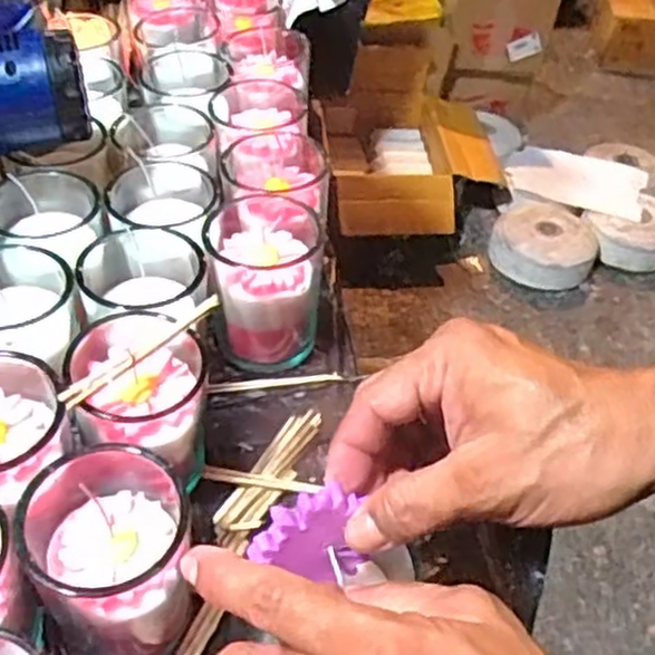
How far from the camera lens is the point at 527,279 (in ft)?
5.334

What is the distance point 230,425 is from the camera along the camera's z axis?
19.19 inches

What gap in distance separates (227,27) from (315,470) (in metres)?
0.400

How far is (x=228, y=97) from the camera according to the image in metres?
0.621

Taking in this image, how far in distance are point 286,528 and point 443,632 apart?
89mm

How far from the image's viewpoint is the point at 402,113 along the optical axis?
6.189 feet

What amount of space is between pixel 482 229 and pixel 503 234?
13.6cm

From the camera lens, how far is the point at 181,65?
2.079ft

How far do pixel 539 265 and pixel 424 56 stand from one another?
1.866ft

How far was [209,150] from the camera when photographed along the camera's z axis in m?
0.559

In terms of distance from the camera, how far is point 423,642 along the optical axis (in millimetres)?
234

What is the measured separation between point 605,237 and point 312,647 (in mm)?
1602

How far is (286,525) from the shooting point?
311 millimetres

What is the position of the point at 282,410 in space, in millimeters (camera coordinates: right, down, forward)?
(-28, 53, 499)

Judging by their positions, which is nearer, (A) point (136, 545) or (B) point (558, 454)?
(B) point (558, 454)

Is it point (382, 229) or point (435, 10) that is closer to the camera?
point (382, 229)

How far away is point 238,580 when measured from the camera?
26.1 centimetres

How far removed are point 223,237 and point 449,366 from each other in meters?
0.235

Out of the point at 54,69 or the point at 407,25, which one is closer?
the point at 54,69

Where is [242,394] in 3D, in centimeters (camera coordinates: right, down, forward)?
(-5.4, 4.3, 50.3)

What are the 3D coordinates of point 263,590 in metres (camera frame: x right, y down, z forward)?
(-0.021, 0.086, 0.255)

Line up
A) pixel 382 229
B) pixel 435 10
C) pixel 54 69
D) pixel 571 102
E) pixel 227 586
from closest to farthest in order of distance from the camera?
pixel 227 586 → pixel 54 69 → pixel 382 229 → pixel 435 10 → pixel 571 102

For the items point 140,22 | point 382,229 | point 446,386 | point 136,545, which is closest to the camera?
point 446,386
